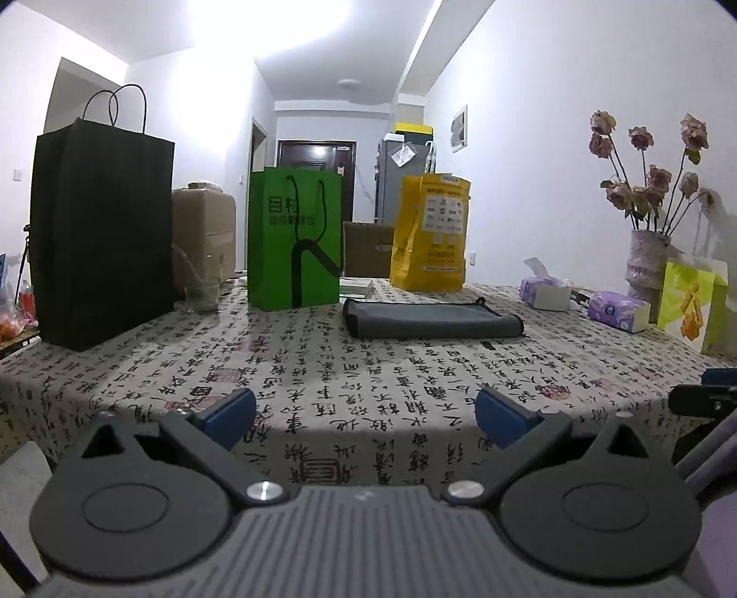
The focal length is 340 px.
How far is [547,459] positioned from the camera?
0.235 ft

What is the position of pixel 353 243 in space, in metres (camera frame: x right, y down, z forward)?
(-0.064, -0.304, 1.606)

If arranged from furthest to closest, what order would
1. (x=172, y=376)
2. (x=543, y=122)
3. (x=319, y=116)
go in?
(x=319, y=116) > (x=543, y=122) > (x=172, y=376)

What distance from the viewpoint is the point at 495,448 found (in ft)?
0.949

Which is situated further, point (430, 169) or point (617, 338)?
point (430, 169)

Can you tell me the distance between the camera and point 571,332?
1.921 ft

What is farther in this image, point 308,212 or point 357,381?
point 308,212

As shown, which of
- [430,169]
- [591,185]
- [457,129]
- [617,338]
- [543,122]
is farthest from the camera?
[430,169]

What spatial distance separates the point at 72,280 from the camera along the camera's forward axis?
0.333 m

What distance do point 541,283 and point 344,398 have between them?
622 mm

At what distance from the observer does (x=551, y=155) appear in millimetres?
1285

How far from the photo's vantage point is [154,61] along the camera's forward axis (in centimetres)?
233.0

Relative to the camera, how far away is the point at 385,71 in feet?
10.760

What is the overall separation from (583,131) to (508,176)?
0.700 metres

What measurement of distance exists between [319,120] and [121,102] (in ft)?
9.698

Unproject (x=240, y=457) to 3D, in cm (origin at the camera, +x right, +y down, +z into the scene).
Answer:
(-11.1, 13.2, 26.9)

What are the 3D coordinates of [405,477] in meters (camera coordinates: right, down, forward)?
(0.035, 0.155, 0.284)

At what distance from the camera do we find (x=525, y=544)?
41 mm

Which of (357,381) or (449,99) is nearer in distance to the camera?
(357,381)

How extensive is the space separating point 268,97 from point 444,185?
13.672ft

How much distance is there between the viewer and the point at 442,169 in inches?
117.76

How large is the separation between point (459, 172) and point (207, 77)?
2.540m

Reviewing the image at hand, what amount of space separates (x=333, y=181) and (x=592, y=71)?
1176 millimetres
